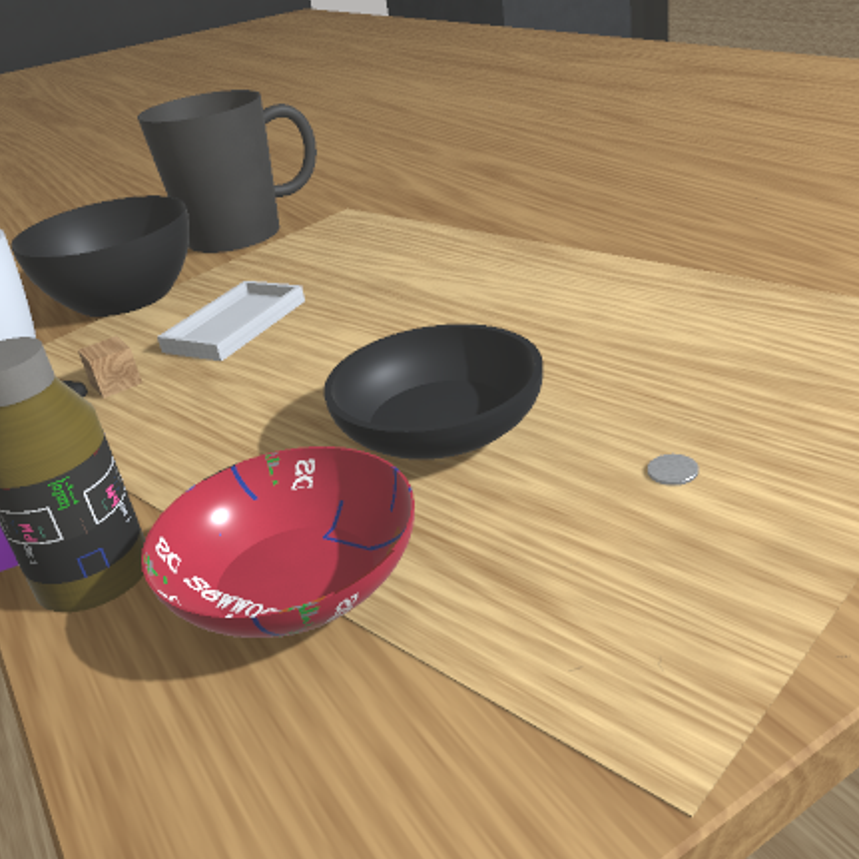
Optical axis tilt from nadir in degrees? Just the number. 59
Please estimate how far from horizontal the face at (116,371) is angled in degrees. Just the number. 90
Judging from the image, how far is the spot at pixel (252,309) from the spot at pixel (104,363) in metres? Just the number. 0.11
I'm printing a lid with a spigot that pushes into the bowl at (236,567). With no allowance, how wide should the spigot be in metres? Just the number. 0.10
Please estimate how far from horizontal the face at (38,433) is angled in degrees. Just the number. 62
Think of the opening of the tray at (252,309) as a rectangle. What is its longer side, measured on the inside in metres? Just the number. 0.08
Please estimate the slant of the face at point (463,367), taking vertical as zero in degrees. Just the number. 47
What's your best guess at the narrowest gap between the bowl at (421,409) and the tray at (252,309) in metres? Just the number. 0.12
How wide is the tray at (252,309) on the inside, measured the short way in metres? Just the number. 0.04
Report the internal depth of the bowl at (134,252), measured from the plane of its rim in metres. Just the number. 0.05
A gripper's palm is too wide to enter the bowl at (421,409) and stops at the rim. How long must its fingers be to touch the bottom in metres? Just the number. 0.02
